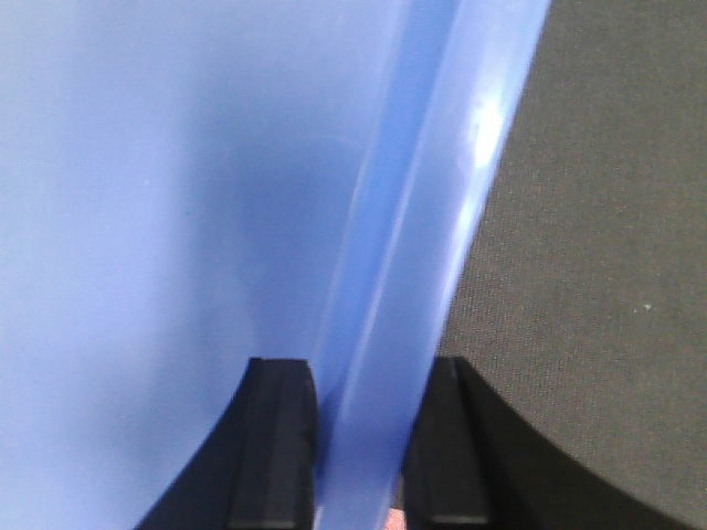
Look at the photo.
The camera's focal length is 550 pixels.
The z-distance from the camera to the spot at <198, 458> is 3.1 inches.
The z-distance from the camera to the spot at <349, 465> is 3.9 inches.
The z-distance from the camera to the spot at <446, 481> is 3.0 inches.
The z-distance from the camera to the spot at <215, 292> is 5.9 inches.
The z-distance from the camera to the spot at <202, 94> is 5.7 inches.
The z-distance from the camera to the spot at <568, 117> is 12.8 inches.
